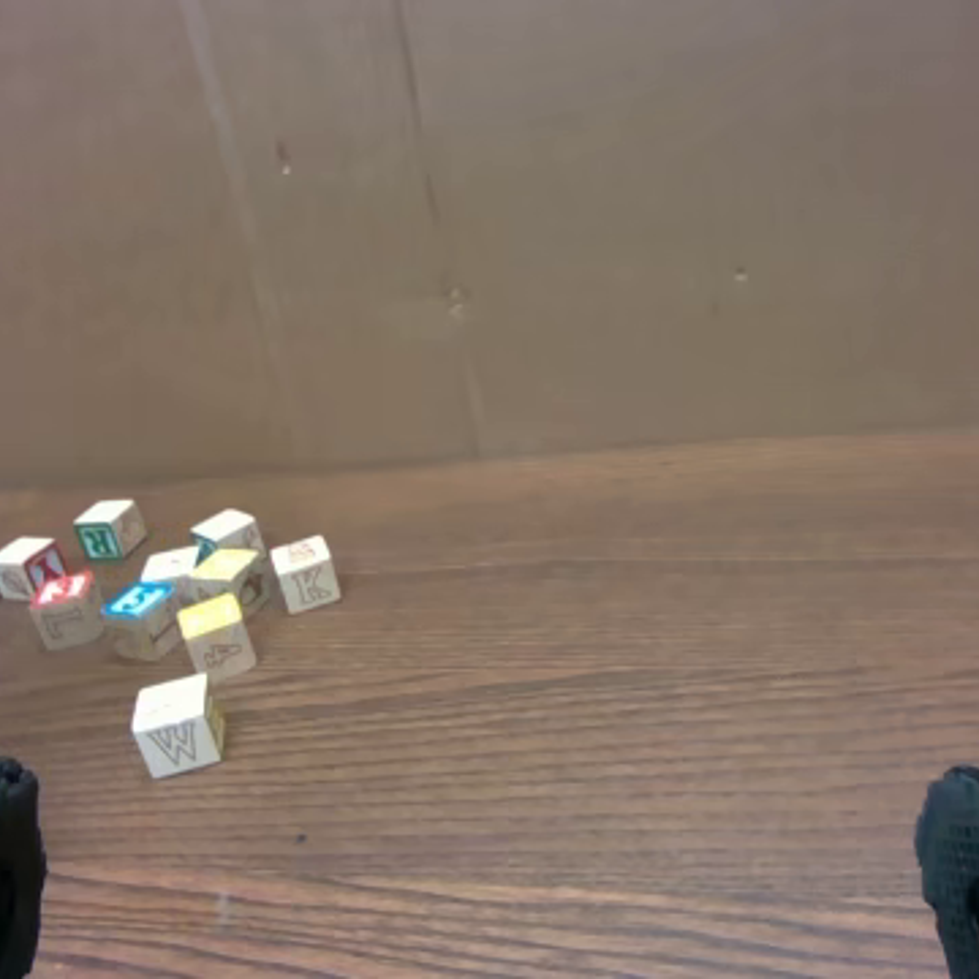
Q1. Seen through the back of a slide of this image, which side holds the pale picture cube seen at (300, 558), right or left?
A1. Right

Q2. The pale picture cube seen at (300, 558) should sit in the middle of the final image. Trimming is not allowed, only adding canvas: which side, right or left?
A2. Left

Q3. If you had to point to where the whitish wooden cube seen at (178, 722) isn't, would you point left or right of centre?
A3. Right

